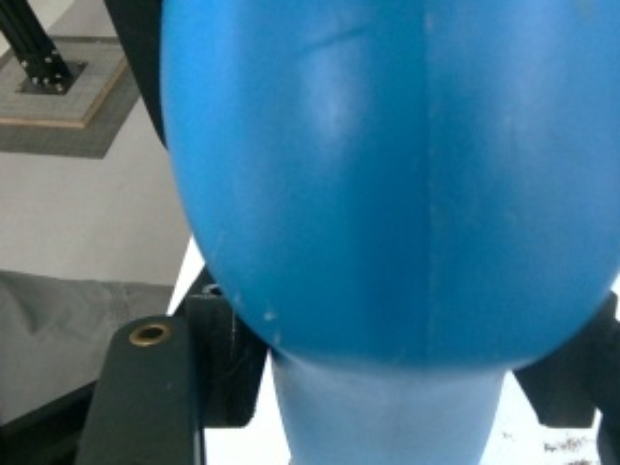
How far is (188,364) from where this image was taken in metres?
0.064

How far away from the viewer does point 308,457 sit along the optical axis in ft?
0.315

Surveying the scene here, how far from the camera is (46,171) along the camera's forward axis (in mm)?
1392

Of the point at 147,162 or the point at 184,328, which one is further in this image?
the point at 147,162

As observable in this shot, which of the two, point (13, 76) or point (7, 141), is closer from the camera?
point (7, 141)

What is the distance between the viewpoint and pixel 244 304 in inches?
2.40

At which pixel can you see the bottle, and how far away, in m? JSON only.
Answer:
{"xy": [407, 162], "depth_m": 0.046}

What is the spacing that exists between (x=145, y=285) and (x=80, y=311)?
2.59 inches

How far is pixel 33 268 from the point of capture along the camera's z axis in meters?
1.177

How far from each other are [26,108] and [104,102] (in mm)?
240

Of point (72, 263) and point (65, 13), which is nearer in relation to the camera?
point (72, 263)

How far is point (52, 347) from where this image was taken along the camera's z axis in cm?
38.8

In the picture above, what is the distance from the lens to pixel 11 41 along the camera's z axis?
1.509 metres

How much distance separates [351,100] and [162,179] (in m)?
1.352

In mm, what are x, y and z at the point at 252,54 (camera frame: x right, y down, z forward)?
(-6, -18, 47)

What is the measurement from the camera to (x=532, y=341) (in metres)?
0.058

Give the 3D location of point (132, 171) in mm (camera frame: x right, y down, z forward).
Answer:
(-504, -176, 1360)

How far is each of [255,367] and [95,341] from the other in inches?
14.44
